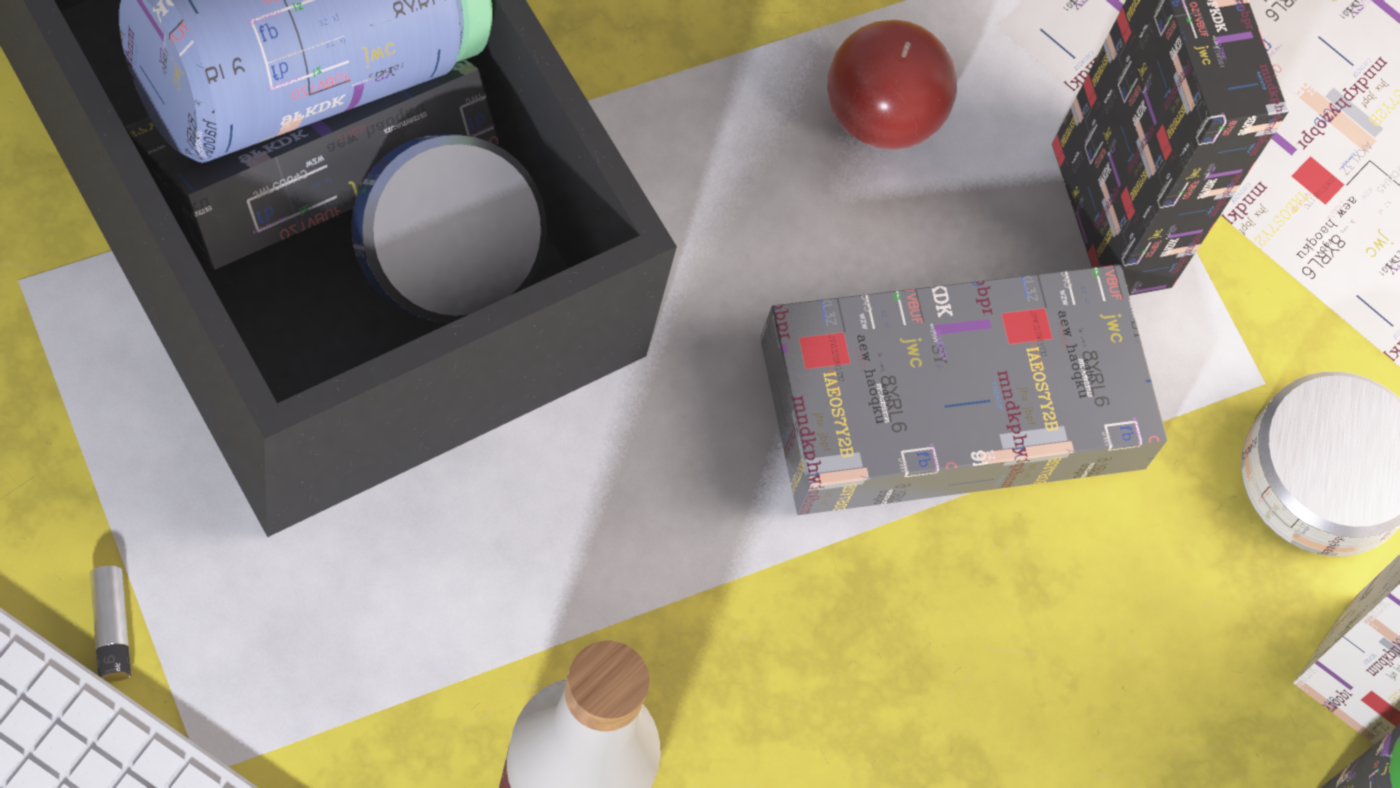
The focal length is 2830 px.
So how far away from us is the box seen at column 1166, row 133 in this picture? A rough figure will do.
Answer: 1.3 m.
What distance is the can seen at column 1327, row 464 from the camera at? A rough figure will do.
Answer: The camera is 1.3 m from the can seen at column 1327, row 464.
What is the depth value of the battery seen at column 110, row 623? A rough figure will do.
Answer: Looks like 1.3 m.
